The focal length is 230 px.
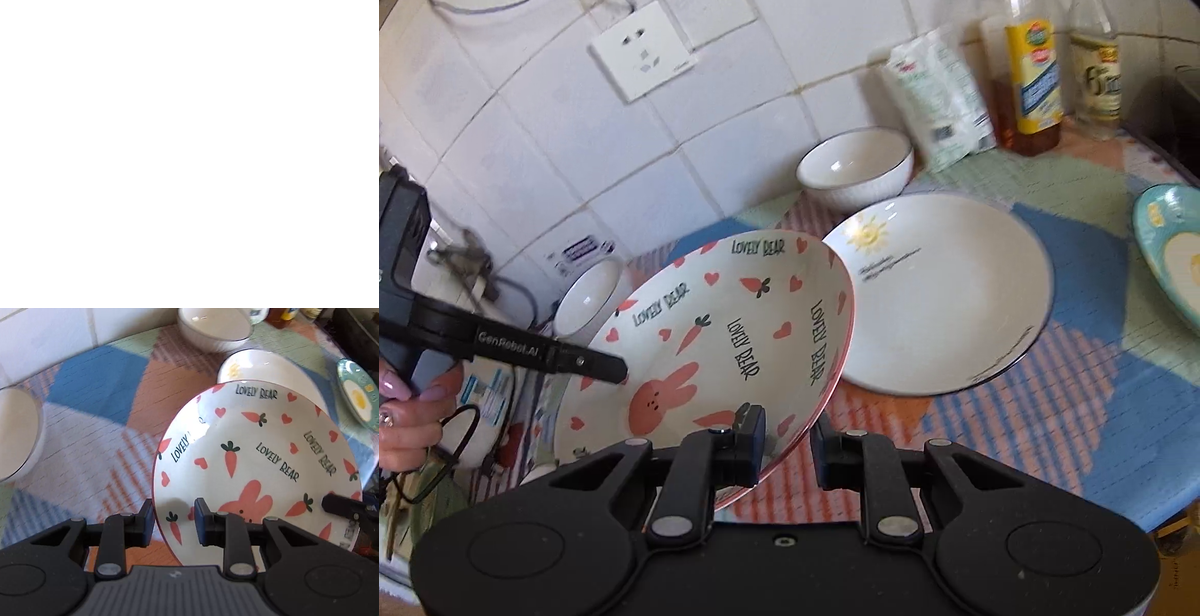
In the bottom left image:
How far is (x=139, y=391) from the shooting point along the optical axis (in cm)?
30.1

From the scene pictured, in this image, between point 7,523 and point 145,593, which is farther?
point 7,523

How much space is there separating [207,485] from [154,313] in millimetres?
303

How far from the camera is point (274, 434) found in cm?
19.8

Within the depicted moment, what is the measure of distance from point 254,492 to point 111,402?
0.219m

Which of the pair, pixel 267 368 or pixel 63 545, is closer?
pixel 63 545

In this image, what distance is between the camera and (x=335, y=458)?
186 millimetres

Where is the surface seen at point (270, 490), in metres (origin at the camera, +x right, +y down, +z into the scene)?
(0.069, 0.025, 0.185)

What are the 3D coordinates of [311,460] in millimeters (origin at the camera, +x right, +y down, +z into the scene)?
(117, 0, 194)

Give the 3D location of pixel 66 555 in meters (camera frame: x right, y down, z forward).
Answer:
(-0.041, 0.032, 0.063)

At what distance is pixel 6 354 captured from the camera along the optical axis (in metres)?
0.203

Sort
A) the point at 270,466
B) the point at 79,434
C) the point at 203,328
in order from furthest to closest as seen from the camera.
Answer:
the point at 203,328 > the point at 79,434 > the point at 270,466

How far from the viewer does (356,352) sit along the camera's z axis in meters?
0.474

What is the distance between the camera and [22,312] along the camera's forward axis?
0.169m

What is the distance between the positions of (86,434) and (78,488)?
71 millimetres

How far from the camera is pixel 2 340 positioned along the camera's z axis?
18.2cm

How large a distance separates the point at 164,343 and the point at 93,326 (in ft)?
0.392

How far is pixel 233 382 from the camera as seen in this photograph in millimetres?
188

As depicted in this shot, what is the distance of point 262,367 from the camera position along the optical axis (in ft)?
1.132

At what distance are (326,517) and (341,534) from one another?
0.075 feet

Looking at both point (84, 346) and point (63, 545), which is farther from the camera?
point (84, 346)

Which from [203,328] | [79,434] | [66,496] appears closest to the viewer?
[66,496]

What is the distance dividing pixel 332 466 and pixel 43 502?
32.4 cm
